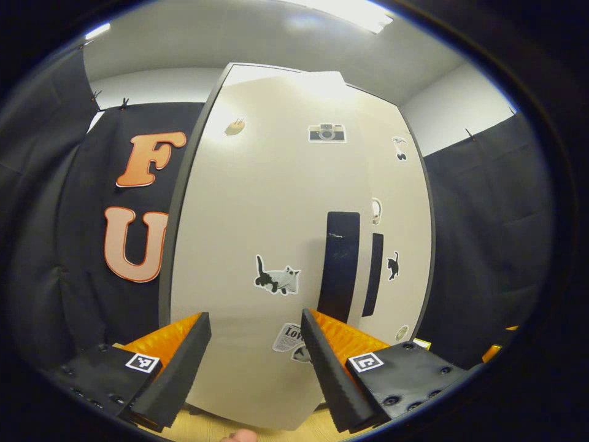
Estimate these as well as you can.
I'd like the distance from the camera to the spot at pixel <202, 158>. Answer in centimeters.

26.3 cm

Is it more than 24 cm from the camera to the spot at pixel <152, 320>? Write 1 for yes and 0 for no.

1

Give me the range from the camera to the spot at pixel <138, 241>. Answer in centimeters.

55.4 cm

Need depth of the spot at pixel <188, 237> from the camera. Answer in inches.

9.2 in

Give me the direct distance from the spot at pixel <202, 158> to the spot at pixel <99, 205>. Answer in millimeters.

687 mm

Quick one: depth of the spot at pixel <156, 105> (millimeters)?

663 mm

